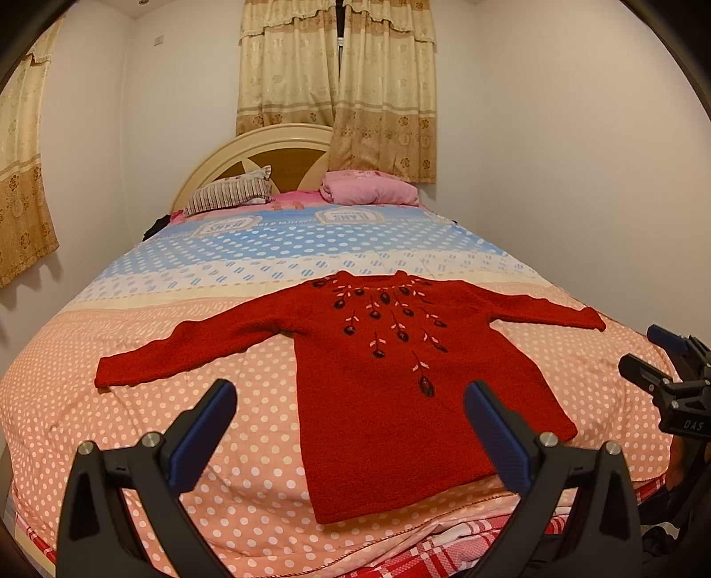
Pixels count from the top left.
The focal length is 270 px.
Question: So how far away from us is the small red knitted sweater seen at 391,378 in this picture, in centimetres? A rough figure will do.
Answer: 35 centimetres.

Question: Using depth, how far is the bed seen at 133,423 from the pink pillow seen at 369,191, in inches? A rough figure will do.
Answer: 58 inches.

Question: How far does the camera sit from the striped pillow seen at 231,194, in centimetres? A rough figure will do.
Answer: 152 centimetres.

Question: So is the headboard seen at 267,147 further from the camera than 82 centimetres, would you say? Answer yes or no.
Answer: Yes.

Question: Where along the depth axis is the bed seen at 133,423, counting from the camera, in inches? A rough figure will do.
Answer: 10 inches.

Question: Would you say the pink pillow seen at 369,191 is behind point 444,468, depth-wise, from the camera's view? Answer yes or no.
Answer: Yes.

